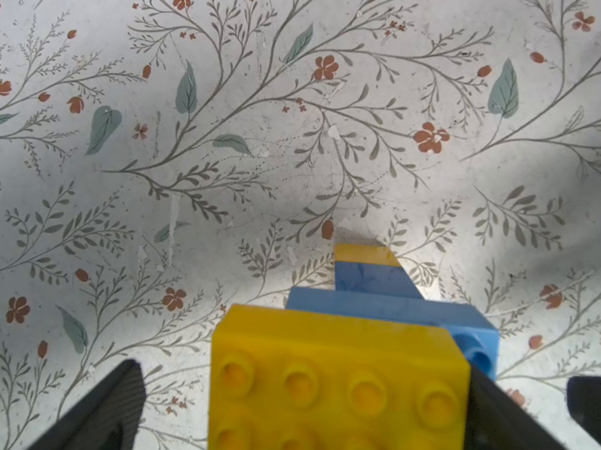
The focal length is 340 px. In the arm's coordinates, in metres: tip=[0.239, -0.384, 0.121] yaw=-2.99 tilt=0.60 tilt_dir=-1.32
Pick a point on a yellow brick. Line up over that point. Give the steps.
Yellow brick: at (332, 411)
Where the gripper would land: (292, 375)
Offset right in the picture: about 0.010 m
Offset up in the picture: about -0.002 m
Picture right, in the arm's axes = (cos(yaw), sin(yaw)) = (cos(-2.99), sin(-2.99)) = (-0.989, -0.151)
Picture up, in the arm's axes = (-sin(yaw), cos(yaw)) = (0.151, -0.989)
Move = offset right * picture right + offset up * picture up = 0.010 * (-0.989, -0.151) + (-0.002) * (0.151, -0.989) = (-0.010, 0.000) m
Goal = tip + move = (0.239, -0.384) + (-0.010, 0.000) = (0.229, -0.384) m
Length of the move = sqrt((-0.010)^2 + 0.000^2) = 0.010 m
Already lined up (within 0.02 m)? 0.010 < 0.02, so yes
